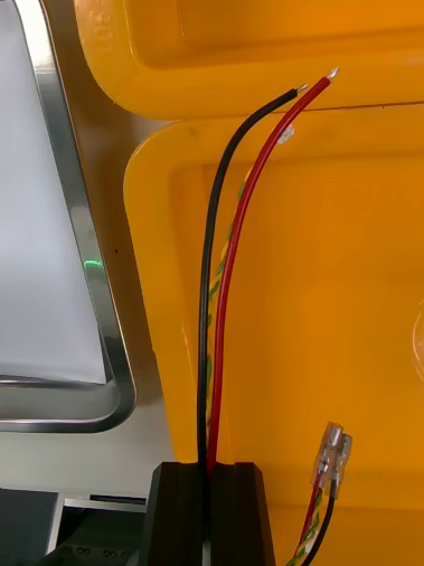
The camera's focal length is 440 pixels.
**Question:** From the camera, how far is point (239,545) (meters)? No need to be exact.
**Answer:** 0.08 meters

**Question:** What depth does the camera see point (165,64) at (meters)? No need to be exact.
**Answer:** 0.14 meters

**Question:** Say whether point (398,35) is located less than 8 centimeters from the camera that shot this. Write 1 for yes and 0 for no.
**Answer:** 0

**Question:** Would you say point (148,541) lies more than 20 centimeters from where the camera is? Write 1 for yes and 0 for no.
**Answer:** 0

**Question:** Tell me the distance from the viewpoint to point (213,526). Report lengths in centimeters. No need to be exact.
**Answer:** 9 centimeters

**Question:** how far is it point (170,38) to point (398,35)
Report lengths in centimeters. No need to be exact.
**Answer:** 9 centimeters

